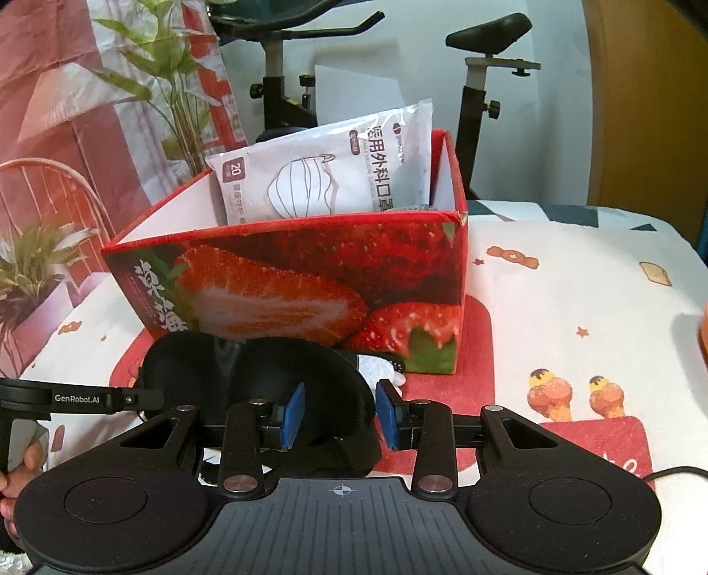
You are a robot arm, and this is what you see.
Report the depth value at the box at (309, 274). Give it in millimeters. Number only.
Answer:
196
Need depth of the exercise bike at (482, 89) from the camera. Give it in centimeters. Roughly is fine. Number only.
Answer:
65
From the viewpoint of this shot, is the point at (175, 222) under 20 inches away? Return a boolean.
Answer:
true
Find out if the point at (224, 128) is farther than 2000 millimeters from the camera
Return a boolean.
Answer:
false
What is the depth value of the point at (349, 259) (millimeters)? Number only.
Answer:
181
